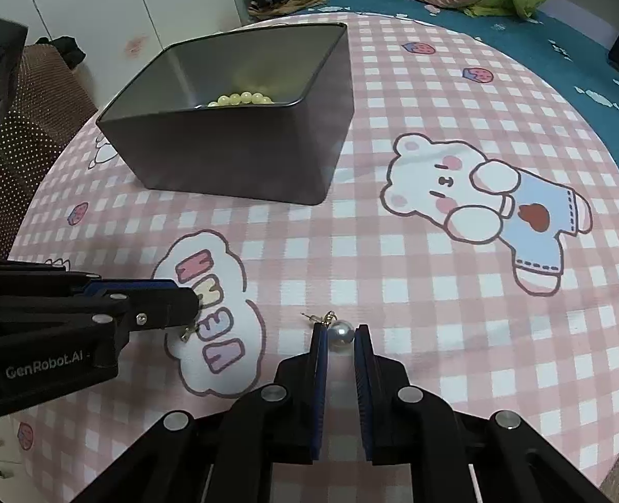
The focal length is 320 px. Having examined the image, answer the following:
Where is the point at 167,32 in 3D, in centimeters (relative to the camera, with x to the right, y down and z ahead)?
(-63.0, -92.4, 100.9)

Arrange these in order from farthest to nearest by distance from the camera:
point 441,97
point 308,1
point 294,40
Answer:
point 308,1, point 441,97, point 294,40

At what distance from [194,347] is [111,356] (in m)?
0.077

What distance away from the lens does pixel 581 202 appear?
0.472 feet

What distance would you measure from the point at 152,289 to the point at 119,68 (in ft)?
4.564

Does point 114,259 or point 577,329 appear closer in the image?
point 577,329

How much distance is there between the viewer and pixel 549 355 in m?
0.113

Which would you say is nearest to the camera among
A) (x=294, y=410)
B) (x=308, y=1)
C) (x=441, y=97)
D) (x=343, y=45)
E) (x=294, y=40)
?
(x=294, y=410)

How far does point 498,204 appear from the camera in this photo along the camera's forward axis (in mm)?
155

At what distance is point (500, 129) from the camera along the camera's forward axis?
182mm

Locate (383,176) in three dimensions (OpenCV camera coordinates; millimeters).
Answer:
(42, -44, 178)

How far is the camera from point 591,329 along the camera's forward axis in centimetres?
11.1

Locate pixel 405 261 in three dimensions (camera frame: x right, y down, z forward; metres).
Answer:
(0.047, 0.005, 0.151)

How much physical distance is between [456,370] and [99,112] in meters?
0.451

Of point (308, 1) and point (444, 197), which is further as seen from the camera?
point (308, 1)

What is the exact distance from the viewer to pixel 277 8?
0.974 metres

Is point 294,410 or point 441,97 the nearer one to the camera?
point 294,410

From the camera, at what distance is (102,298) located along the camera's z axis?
0.313 ft

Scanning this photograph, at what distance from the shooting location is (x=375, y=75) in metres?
0.231

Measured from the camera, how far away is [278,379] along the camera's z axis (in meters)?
0.091

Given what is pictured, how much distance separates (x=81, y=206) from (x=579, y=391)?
370mm

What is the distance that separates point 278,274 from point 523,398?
13.4 centimetres

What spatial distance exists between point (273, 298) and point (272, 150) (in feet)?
0.234
